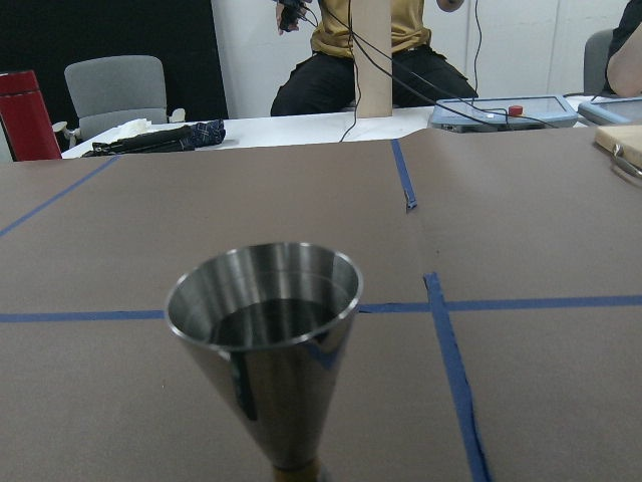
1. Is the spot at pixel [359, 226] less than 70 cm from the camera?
yes
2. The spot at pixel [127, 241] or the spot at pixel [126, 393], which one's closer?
The closer one is the spot at pixel [126, 393].
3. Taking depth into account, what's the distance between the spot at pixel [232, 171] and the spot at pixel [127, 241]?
Estimated: 19.1 cm.
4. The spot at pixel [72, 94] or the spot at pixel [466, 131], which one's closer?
The spot at pixel [466, 131] is in front.
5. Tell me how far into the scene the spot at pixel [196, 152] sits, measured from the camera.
67.3 cm.
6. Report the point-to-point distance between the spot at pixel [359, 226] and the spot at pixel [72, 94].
Around 222.6 cm, point to point.
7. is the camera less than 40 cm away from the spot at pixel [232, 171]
no
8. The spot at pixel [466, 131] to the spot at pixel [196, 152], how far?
About 62.0 cm apart.
